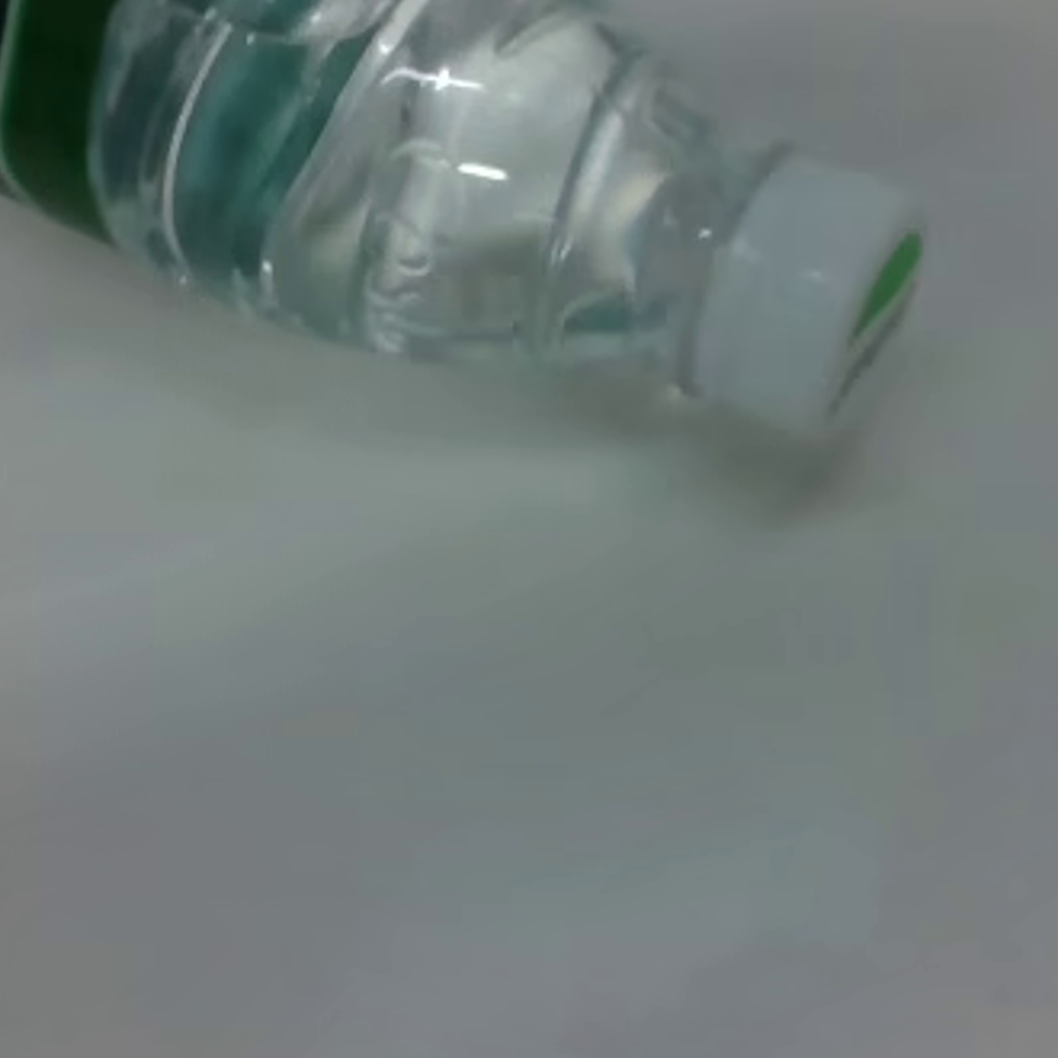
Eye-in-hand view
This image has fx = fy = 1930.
Prompt: To nest the bottle seen at column 232, row 46 onto the white cap seen at column 815, row 270, which horizontal direction must the bottle seen at column 232, row 46 move as the camera sees it: left or right?
Response: right

Prompt: Would tapping the bottle seen at column 232, row 46 from the right move it closer to the middle of the image?
Response: no

